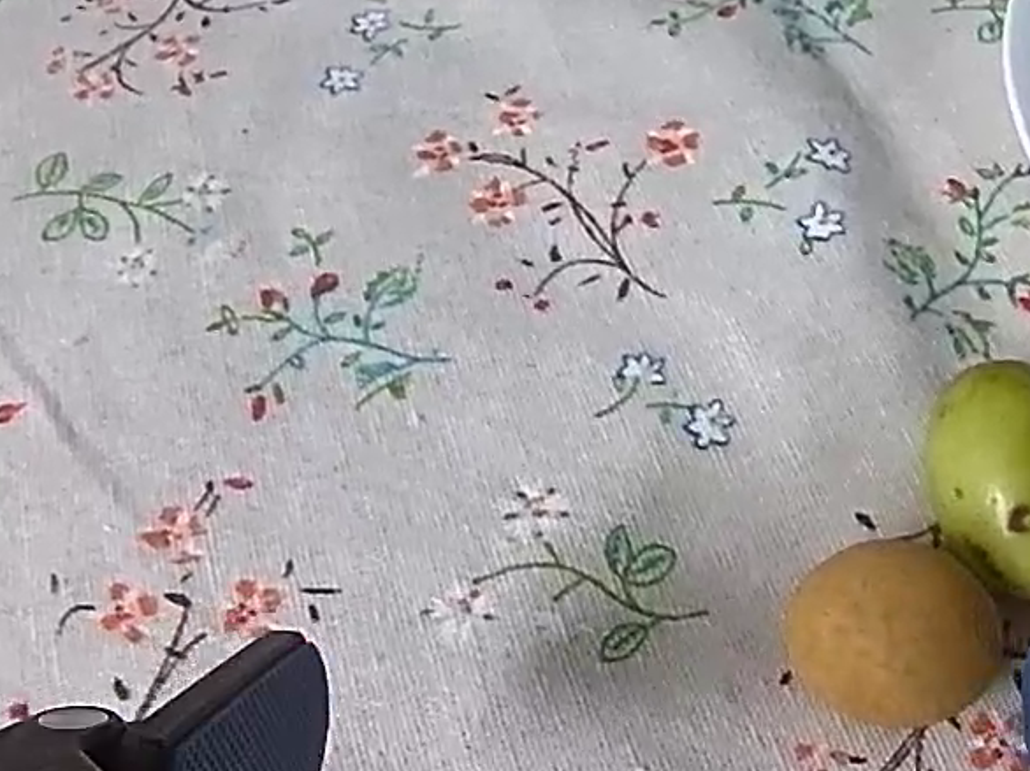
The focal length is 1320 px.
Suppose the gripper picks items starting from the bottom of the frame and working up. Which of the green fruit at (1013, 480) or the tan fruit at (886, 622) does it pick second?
the green fruit

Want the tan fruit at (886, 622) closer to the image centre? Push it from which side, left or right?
right

